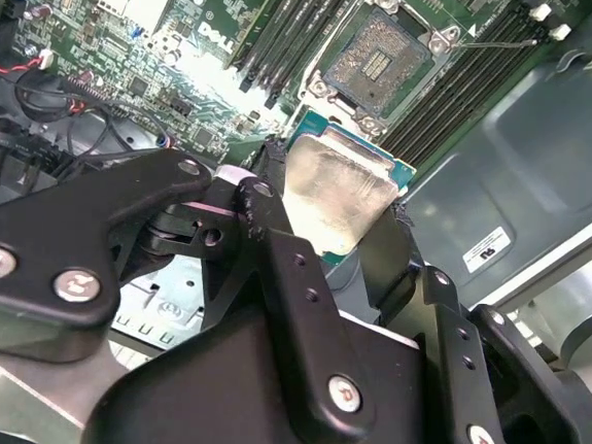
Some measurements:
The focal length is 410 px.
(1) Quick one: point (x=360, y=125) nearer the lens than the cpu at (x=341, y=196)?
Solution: No
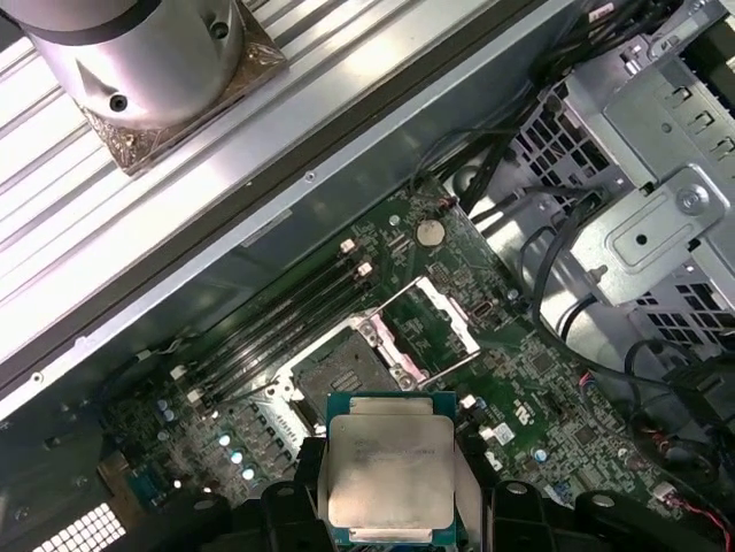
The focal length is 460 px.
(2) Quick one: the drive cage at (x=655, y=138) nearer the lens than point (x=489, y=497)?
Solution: No
